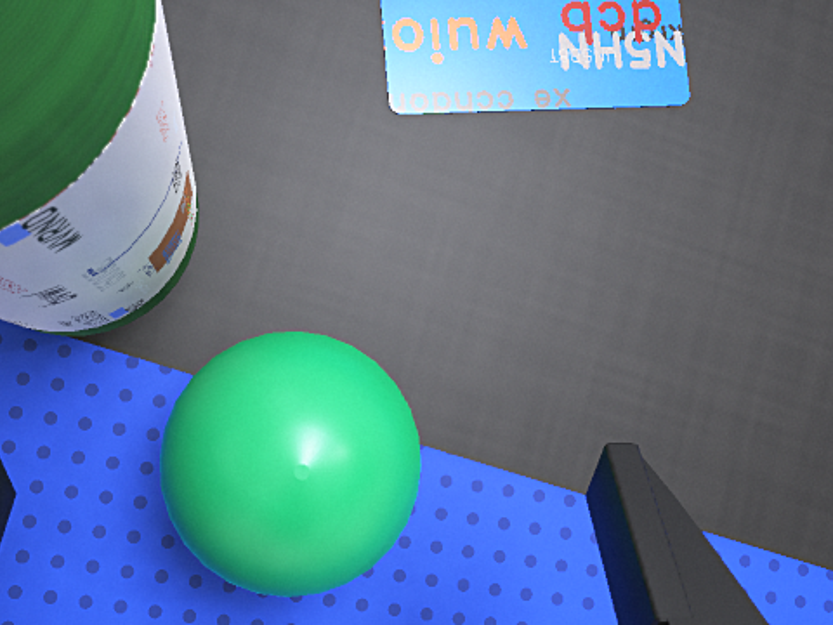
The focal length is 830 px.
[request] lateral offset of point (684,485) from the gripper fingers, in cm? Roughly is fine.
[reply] right: 10
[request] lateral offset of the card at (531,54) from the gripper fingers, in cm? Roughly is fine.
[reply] right: 6
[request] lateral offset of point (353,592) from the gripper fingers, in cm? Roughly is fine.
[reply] right: 1
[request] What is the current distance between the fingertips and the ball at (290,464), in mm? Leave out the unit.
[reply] 7
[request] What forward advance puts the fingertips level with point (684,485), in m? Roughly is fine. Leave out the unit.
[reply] 0.04
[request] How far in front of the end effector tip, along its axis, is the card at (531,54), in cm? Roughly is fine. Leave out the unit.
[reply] 13
